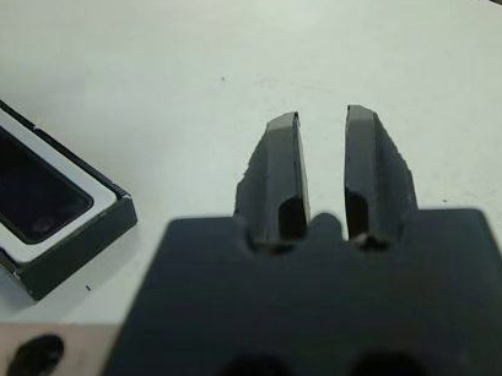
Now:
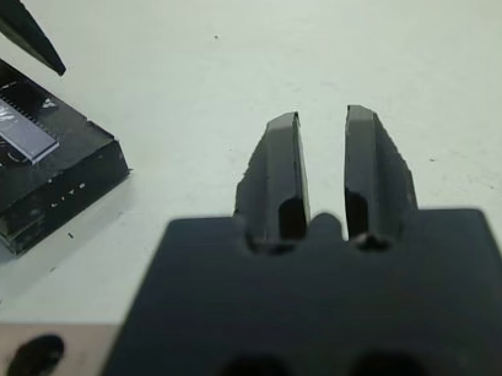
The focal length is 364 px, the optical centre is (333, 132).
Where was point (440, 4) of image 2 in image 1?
[439, 37]
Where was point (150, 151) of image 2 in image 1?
[161, 191]
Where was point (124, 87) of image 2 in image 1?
[135, 125]
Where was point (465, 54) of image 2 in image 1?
[465, 88]
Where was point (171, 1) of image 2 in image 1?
[180, 37]
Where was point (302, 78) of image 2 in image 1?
[308, 114]
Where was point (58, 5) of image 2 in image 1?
[70, 41]
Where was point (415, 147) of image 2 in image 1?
[420, 184]
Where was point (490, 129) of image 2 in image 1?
[492, 164]
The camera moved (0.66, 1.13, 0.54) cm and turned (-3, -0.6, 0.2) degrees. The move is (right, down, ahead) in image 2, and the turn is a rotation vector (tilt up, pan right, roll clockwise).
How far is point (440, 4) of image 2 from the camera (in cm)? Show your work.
In image 1: (439, 37)
Lens distortion: small
Without the rotation = (439, 37) rotated by (3, 0.6, -0.2) degrees = (444, 16)
Parallax in y = 16 - 4 = 12 px
Pixels from centre = 16 - 132 = -116 px
Depth = (focal length * move down - pixels from centre * move ahead) / parallax = (364 * 1.13 - (-116) * 0.54) / 12 = (411.32 - (-62.64)) / 12 = 473.96 / 12 = 39.5 cm
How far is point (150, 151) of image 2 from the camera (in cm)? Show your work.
In image 1: (161, 191)
Lens distortion: small
Without the rotation = (161, 191) rotated by (3, 0.6, -0.2) degrees = (167, 172)
Parallax in y = 172 - 151 = 21 px
Pixels from centre = 172 - 132 = 40 px
Depth = (focal length * move down - pixels from centre * move ahead) / parallax = (364 * 1.13 - 40 * 0.54) / 21 = (411.32 - 21.6) / 21 = 389.72 / 21 = 18.6 cm
